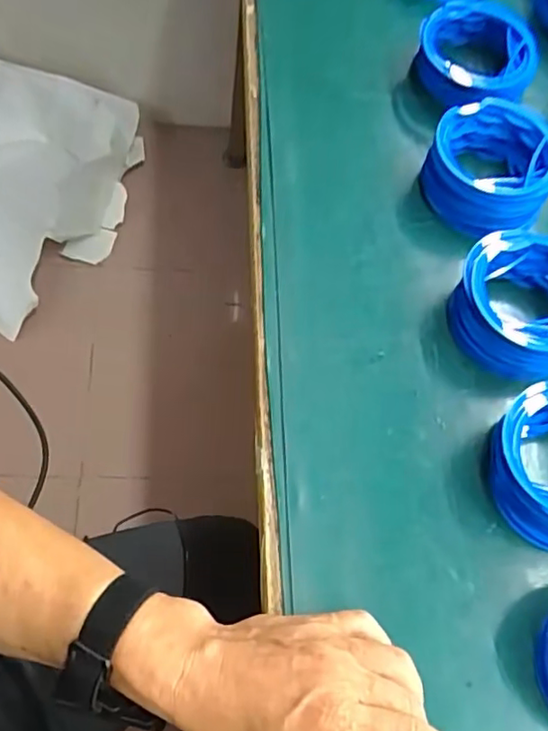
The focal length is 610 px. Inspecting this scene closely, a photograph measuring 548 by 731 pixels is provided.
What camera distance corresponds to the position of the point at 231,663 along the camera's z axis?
0.29 meters

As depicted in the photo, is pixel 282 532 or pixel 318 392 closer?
pixel 282 532

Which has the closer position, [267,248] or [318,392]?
[318,392]

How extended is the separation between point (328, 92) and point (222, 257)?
0.91 m

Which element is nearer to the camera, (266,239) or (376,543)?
(376,543)

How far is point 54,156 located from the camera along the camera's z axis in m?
1.35

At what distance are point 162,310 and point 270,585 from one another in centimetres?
115.0

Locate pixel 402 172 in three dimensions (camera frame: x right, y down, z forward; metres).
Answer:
(0.104, -0.152, 0.546)

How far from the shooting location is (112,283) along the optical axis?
4.625 ft

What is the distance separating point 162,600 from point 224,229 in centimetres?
127.8

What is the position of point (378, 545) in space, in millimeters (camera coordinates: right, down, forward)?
(67, 118, 384)

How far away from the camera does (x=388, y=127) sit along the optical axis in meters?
0.58

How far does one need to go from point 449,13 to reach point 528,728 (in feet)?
1.88

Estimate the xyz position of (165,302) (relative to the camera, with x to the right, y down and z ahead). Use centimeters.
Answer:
(-25.7, -13.4, 144.4)

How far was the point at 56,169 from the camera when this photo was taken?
4.309 ft

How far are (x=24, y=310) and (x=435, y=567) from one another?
1.10m

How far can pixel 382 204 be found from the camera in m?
0.52

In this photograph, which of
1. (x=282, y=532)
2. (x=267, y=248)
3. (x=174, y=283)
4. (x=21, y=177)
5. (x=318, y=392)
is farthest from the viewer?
(x=174, y=283)

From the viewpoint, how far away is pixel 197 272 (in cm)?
146.0

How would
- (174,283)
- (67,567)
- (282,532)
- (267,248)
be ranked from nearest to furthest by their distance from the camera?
(67,567) → (282,532) → (267,248) → (174,283)

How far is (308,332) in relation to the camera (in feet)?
1.51

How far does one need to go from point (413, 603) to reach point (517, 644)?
6.7 cm

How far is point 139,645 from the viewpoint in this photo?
11.55 inches
